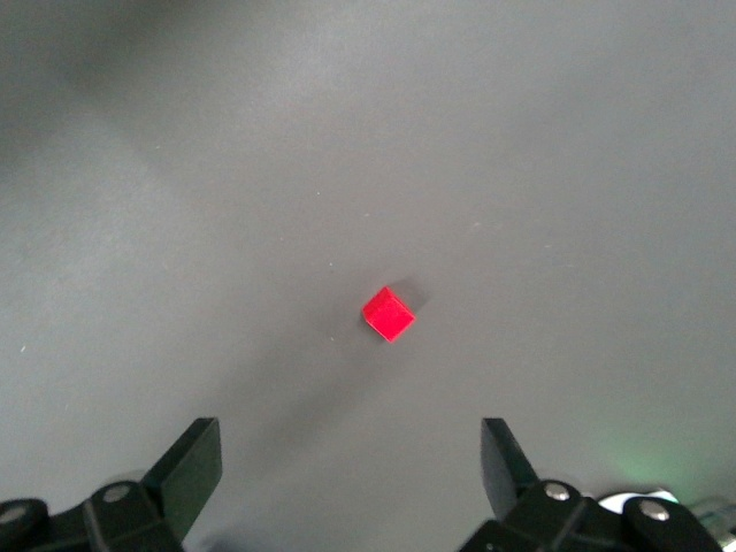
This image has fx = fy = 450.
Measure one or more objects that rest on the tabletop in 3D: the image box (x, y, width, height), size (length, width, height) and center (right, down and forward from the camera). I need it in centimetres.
red cube: [362, 286, 53, 57]; [3.9, 3.7, 3.5]; [1.9, 3.6, 45.4] cm

